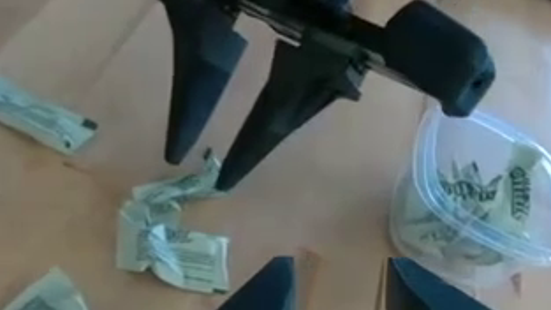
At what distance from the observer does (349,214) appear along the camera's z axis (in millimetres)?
311

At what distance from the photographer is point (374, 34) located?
23.0 centimetres

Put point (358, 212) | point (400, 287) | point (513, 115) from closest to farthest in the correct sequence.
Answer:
point (400, 287) → point (358, 212) → point (513, 115)

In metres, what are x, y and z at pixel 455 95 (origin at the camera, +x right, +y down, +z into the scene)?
(0.069, -0.022, 0.219)

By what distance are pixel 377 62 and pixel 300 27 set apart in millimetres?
39

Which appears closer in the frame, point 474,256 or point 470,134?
point 474,256

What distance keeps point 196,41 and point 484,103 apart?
25.1 centimetres

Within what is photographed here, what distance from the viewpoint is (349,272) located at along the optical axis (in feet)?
0.94

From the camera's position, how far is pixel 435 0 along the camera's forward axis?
491 millimetres

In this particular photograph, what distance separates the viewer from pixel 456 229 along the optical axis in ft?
0.87

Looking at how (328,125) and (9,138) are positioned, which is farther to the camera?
(328,125)

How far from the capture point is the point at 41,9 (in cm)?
32.4

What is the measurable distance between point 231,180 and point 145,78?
0.09 metres

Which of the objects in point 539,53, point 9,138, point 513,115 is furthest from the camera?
point 539,53

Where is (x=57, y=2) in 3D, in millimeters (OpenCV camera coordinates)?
(-121, -85, 331)

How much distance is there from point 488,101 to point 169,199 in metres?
0.27

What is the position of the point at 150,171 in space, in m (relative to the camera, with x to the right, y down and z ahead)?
(-0.060, 0.008, 0.283)

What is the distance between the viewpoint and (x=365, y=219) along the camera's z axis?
31.4 centimetres

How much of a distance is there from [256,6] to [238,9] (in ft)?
0.07

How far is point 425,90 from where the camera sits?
8.72 inches

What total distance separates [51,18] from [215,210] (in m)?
0.14

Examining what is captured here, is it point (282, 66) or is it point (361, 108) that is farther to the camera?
point (361, 108)

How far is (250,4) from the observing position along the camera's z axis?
0.25 m
